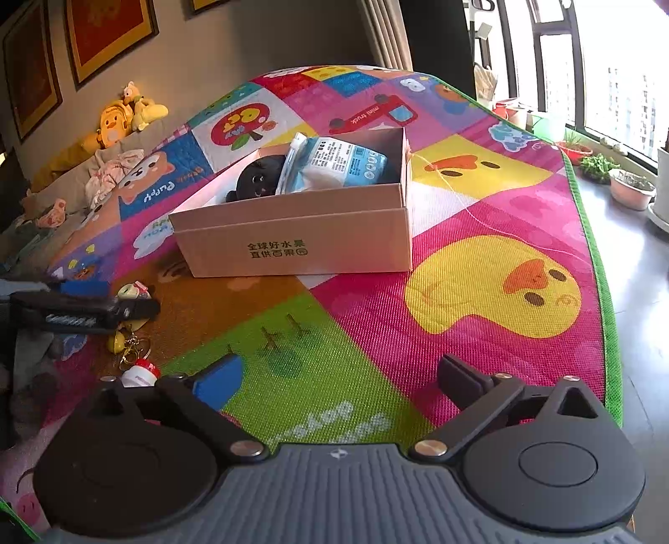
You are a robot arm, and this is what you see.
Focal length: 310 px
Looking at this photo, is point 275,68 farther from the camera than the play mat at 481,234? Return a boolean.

true

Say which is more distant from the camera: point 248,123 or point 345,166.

point 248,123

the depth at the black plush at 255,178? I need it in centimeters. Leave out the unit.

27.5

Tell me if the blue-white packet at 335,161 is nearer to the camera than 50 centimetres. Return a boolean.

true

